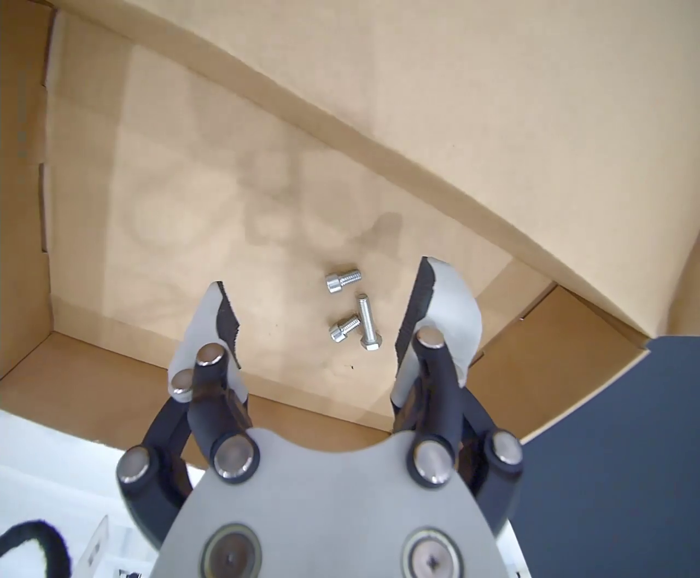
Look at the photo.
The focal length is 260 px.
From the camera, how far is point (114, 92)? 4.5 inches
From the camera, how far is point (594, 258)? 3.7 inches
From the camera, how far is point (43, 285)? 6.4 inches
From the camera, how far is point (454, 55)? 2.7 inches
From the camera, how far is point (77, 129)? 4.8 inches
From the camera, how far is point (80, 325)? 7.3 inches
